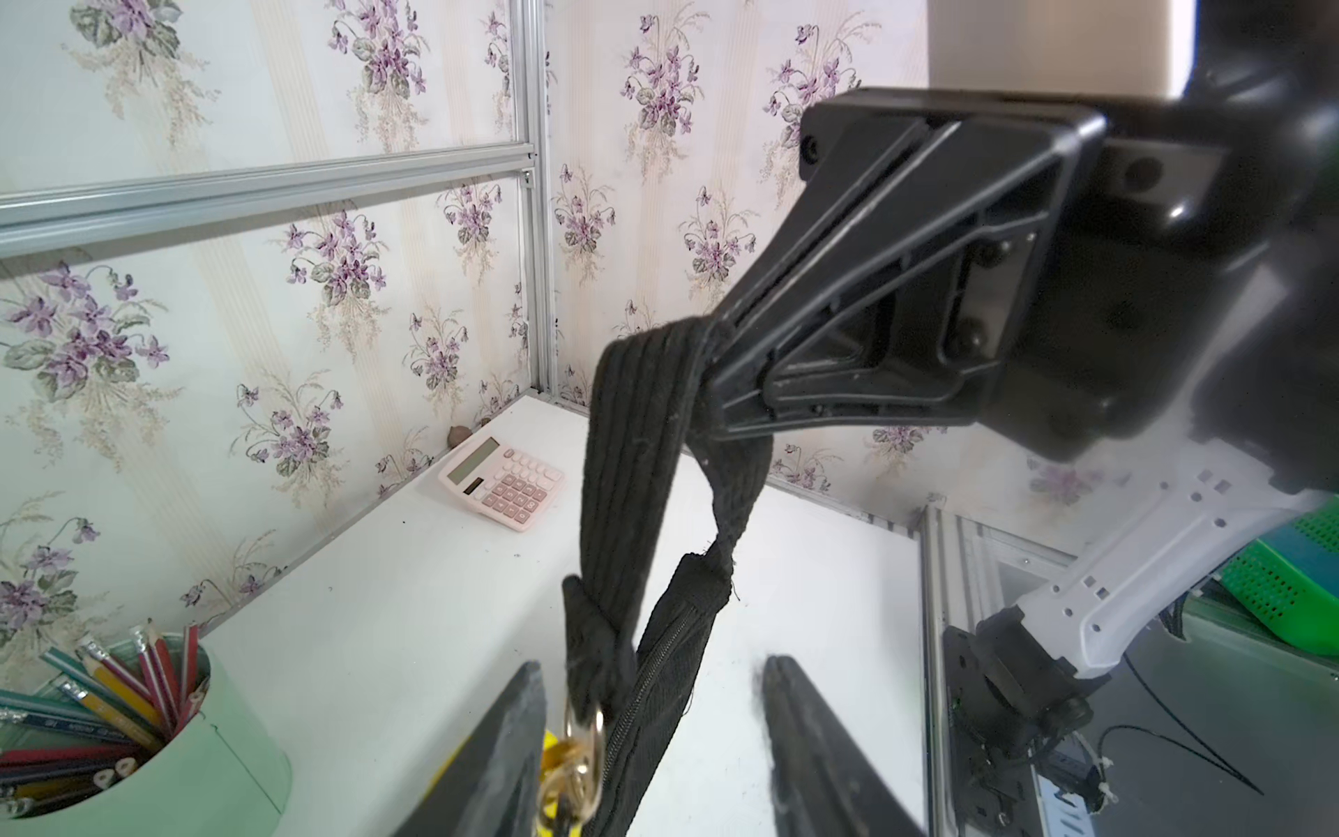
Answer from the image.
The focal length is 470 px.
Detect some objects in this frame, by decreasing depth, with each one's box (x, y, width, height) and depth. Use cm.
pink calculator: [439, 435, 124, 96], 67.2 cm
pencil: [130, 626, 47, 107], 32.0 cm
pencil: [178, 624, 21, 90], 31.8 cm
green pencil cup: [0, 647, 292, 190], 31.3 cm

